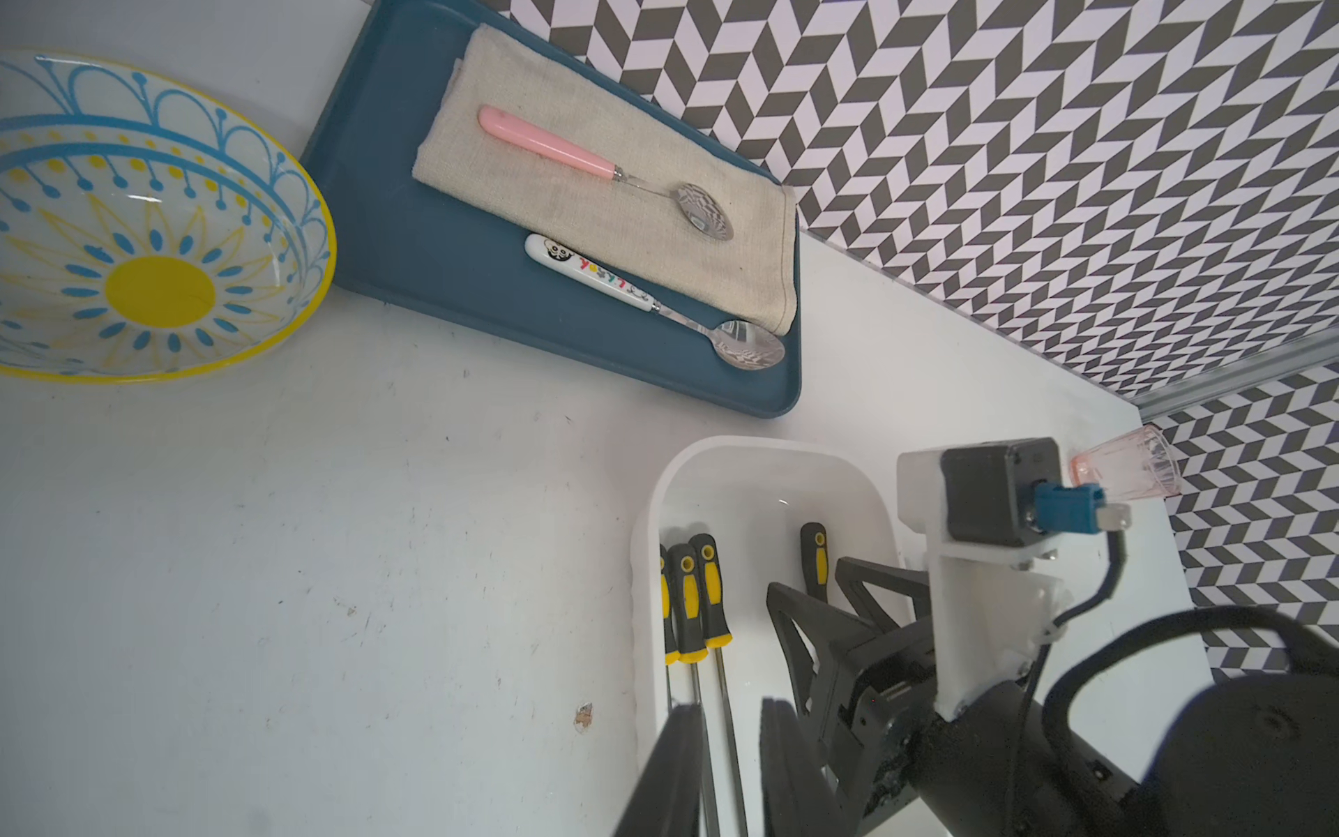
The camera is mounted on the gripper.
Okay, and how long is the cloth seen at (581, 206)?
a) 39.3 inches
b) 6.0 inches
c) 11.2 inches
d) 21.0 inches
c)
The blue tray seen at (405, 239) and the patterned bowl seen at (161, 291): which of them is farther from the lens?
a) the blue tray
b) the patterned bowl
a)
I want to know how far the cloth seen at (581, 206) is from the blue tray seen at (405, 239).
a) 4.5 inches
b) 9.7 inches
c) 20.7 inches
a)
